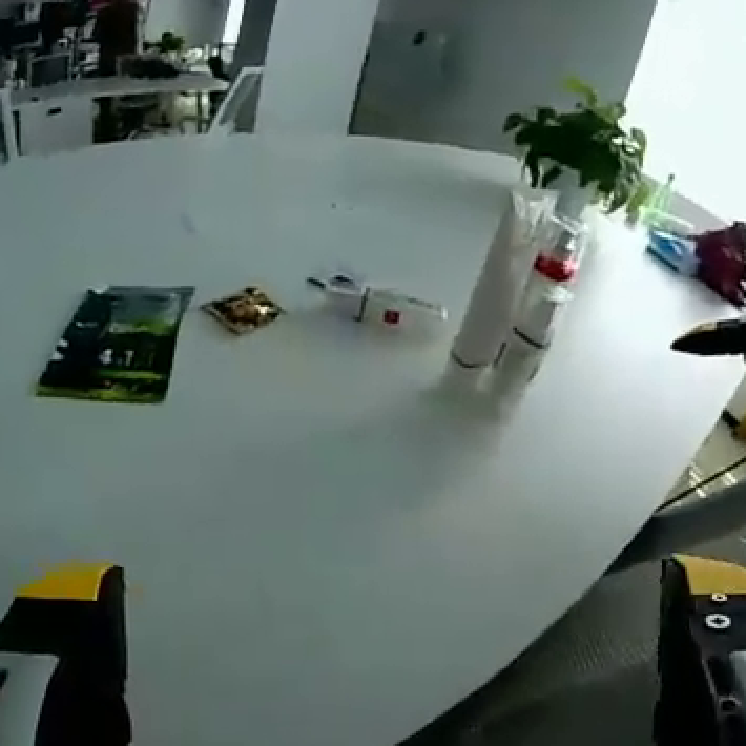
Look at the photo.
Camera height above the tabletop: 24.7 cm
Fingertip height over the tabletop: 13.1 cm
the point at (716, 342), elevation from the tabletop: 13.6 cm
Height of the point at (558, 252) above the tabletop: 13.9 cm
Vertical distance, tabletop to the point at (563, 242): 14.9 cm
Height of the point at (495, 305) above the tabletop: 9.4 cm
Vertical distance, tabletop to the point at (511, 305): 9.7 cm
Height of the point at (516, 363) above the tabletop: 5.9 cm
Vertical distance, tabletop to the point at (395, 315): 1.8 cm
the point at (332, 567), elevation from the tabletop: 0.0 cm
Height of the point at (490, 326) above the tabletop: 7.5 cm
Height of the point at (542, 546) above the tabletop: 0.0 cm
